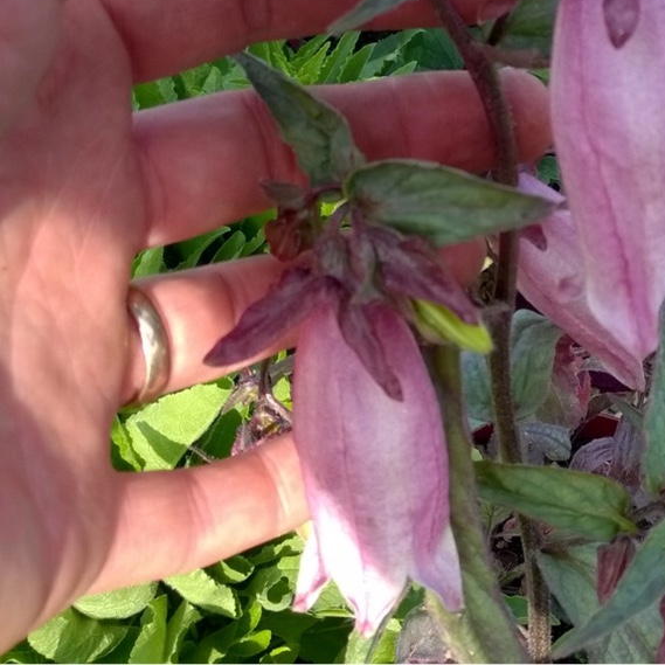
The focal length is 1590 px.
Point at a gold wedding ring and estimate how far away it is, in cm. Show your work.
Location: (150, 344)
Edge pixels: (141, 289), (157, 397)
Size in the image = √((157 - 141)² + (397 - 289)²) = 109 px
Real size ≈ 2.2 cm
Depth = focal length × real size / size in the image = 1590 × 2.2 / 109 = 32.1 cm
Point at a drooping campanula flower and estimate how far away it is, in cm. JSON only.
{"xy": [649, 125], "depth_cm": 22.0}
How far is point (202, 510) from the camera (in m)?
0.342
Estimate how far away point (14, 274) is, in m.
0.298
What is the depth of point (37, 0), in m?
0.233
